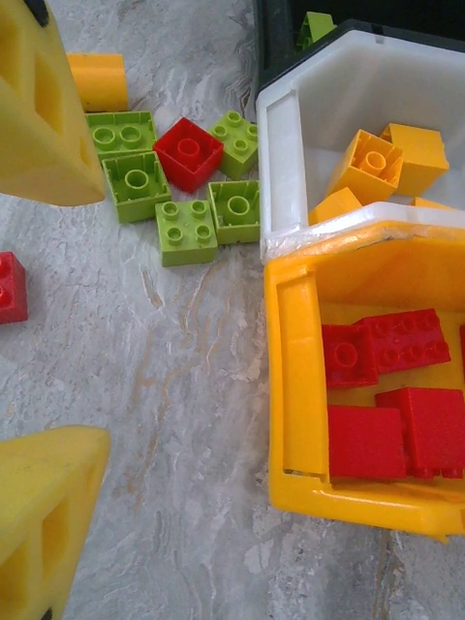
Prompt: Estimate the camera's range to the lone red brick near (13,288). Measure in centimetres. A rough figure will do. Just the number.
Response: 18

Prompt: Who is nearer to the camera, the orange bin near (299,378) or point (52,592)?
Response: point (52,592)

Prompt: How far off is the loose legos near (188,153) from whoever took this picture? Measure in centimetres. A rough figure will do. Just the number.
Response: 23

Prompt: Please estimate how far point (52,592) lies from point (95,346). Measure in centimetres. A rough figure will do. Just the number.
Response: 15

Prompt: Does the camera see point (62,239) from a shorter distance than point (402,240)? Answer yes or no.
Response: no

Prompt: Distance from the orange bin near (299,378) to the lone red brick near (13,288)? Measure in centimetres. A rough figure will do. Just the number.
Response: 14

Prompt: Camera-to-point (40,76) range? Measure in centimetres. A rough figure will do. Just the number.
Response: 7

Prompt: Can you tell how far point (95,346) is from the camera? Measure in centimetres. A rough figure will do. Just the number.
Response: 20

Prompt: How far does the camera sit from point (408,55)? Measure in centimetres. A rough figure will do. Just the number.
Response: 21

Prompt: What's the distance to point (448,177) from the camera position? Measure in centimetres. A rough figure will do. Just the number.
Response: 29

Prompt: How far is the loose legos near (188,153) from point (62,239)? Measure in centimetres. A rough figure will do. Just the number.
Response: 9

